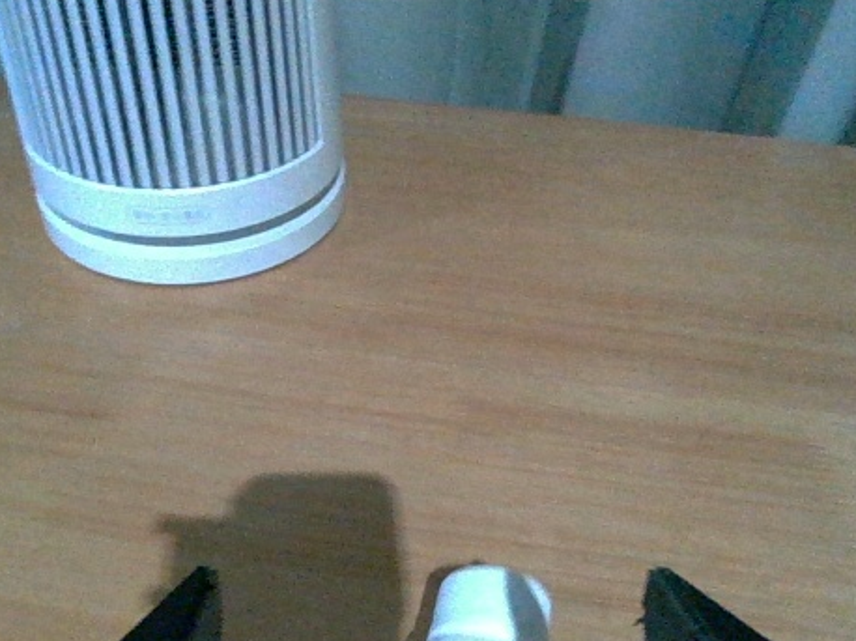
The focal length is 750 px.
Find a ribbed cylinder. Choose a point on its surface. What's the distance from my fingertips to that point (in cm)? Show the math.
Where the fingertips would meet: at (425, 596), depth: about 10.0 cm
Ribbed cylinder: at (171, 124), depth: about 23.8 cm
Ahead = object depth - fingertip depth = 23.8 - 10.0 = 13.8 cm
Right of the fingertips: about -7.1 cm
Down from the fingertips: about -12.1 cm
Distance = sqrt(ahead^2 + right^2 + down^2) = sqrt(13.8^2 + (-7.1)^2 + (-12.1)^2) = 19.7 cm
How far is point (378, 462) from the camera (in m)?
0.212
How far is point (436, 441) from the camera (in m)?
0.218
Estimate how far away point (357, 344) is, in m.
0.247
